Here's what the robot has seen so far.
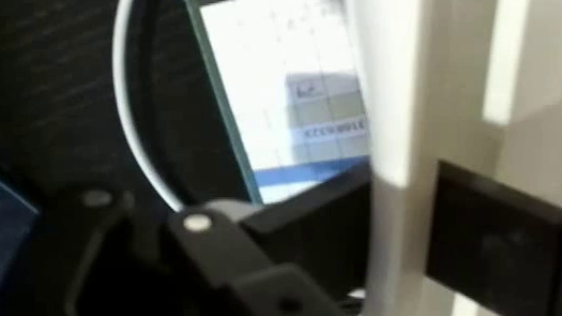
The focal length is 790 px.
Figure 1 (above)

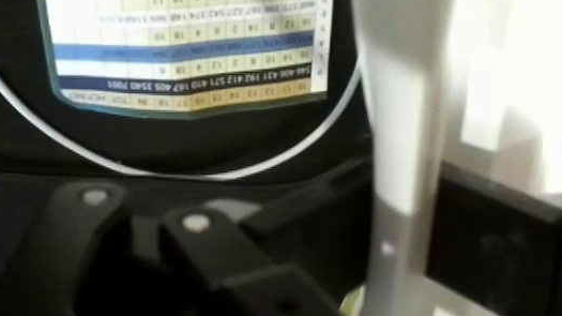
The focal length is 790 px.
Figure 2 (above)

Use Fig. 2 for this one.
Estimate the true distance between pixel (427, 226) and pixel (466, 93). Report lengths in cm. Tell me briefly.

About 2.8 cm.

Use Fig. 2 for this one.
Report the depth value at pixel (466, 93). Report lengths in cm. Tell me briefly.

Its depth is about 15.6 cm.

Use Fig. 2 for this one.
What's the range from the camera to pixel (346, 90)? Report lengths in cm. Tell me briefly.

Pixel (346, 90) sits about 29.6 cm away.

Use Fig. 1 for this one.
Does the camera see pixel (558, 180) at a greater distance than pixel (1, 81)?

no

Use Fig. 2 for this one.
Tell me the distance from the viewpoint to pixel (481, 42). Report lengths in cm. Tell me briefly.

Depth: 15.2 cm.

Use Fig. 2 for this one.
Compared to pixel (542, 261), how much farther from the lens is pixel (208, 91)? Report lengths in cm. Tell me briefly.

Looks like 17.2 cm.

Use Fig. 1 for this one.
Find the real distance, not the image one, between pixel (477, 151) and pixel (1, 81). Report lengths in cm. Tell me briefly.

I'd say 12.3 cm.

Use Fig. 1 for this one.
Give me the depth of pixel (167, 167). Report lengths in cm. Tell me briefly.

Roughly 22.2 cm.

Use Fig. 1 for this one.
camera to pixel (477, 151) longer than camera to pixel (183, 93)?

no

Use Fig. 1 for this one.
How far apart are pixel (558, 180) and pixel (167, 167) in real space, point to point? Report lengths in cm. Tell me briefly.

Estimated: 10.5 cm.

